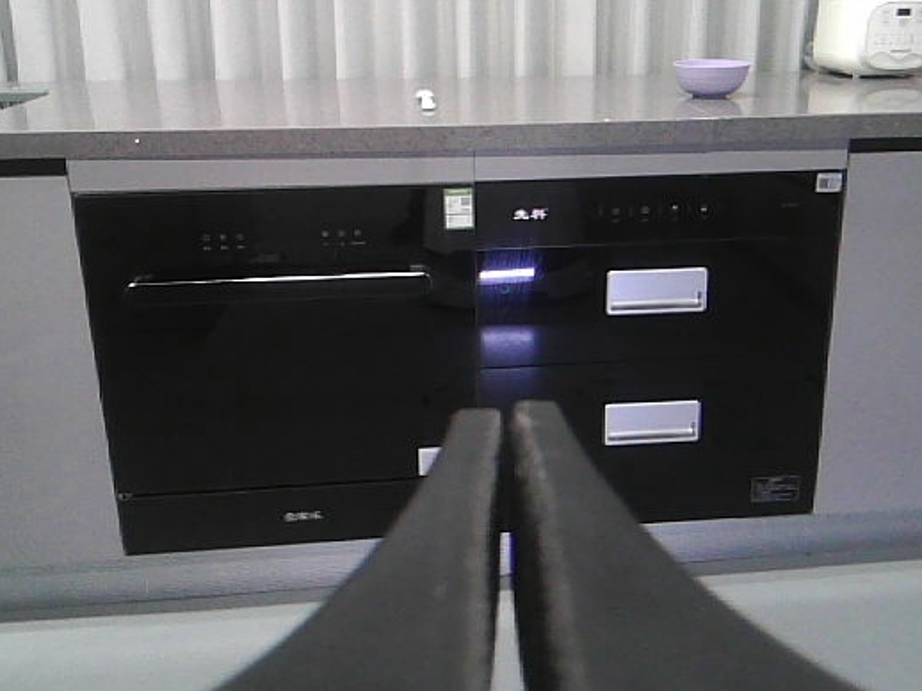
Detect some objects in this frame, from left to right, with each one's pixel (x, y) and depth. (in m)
- black built-in oven: [282, 365], 1.376 m
- small white object: [673, 421], 1.489 m
- black built-in oven: [679, 325], 1.436 m
- purple bowl: [698, 77], 1.505 m

